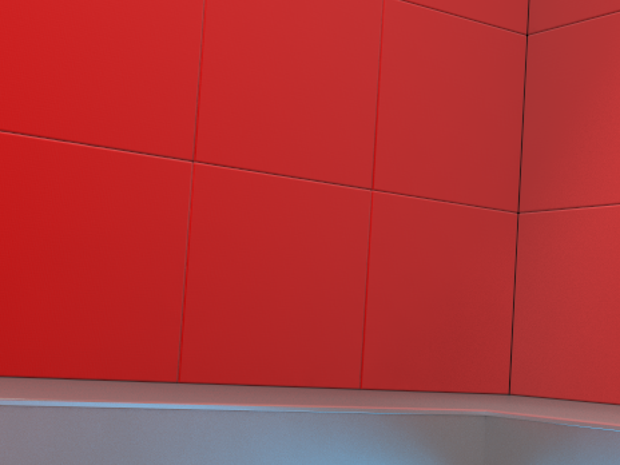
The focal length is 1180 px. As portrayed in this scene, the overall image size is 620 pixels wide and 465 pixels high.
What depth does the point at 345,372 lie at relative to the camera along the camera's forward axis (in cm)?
290

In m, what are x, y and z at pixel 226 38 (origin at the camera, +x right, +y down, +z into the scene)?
(-0.19, -0.45, 2.77)

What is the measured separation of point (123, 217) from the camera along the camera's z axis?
2.61 m

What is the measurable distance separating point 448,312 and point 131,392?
1203 mm

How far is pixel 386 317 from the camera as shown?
2.98m

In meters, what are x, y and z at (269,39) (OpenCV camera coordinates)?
(-0.10, -0.46, 2.83)

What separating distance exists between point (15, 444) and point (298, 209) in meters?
1.32

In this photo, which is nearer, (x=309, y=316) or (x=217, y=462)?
(x=217, y=462)

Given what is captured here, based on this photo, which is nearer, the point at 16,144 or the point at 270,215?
the point at 16,144

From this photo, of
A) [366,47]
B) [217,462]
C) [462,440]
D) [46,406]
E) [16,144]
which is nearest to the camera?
[46,406]

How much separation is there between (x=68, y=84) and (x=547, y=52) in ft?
4.41

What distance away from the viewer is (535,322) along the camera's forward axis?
3.14 metres

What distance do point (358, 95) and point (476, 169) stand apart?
418mm

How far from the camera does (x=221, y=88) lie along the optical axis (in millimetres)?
2754

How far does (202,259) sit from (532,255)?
0.97 meters

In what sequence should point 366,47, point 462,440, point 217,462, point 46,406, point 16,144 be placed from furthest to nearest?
point 366,47 > point 16,144 > point 462,440 > point 217,462 > point 46,406

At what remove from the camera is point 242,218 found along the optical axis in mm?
2768

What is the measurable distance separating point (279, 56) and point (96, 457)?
1384mm

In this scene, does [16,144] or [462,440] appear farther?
[16,144]

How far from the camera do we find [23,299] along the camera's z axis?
2.48 m

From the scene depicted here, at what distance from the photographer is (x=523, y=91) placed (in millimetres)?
3274

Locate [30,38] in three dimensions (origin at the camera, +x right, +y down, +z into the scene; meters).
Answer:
(-0.58, -0.40, 2.51)

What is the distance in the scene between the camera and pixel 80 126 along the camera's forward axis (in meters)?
2.57
